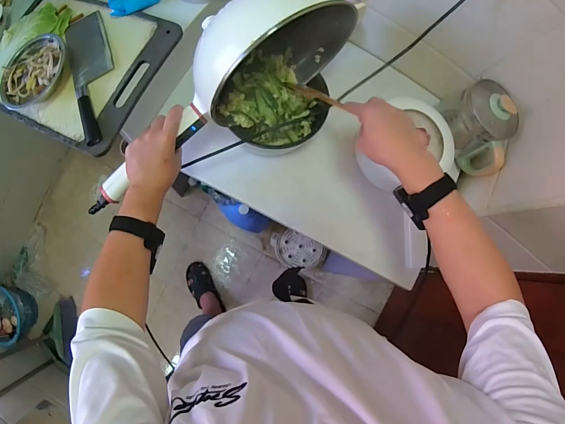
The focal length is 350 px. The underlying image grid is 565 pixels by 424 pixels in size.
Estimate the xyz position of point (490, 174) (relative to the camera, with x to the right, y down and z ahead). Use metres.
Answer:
(0.448, -0.092, 0.662)

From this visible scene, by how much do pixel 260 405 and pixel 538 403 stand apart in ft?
0.83

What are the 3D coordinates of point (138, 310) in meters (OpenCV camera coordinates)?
(-0.177, 0.113, 0.385)

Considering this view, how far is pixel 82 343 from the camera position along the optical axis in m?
0.30

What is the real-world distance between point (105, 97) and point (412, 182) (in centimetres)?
52.0

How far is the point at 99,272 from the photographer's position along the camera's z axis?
0.37 metres

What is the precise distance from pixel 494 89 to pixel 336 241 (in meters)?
0.49

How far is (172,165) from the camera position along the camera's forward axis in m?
0.50

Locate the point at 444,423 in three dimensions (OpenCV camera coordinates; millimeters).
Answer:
(128, 170, 221)

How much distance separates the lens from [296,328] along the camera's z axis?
37.9 centimetres

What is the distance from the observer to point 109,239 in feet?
1.31

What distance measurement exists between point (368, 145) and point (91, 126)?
438 mm

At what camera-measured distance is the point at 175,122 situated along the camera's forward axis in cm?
48.1

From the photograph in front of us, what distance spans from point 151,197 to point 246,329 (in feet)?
0.71

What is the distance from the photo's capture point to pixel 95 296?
1.148ft

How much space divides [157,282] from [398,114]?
1181 millimetres

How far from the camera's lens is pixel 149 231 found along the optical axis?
1.468ft

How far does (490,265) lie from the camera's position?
352 mm
